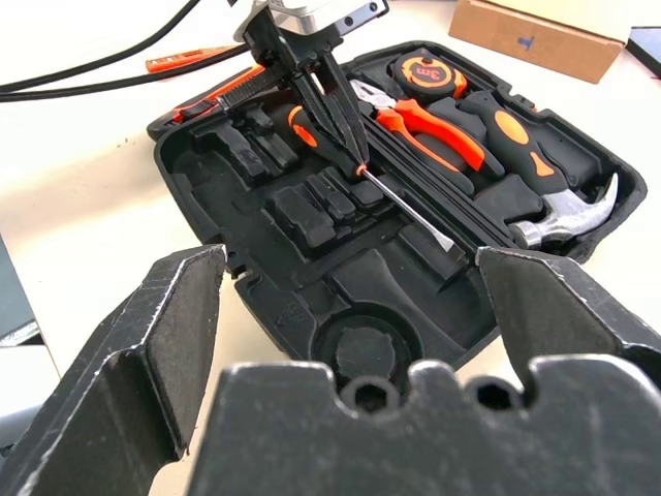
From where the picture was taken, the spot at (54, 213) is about eleven inches away.
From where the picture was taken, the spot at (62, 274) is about ten inches away.
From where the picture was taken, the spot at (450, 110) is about thirteen inches away.
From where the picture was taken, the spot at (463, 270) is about ten inches away.
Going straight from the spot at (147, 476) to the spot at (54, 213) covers eleven inches.
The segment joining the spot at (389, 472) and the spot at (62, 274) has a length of eleven inches.
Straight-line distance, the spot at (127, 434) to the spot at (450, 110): thirteen inches.
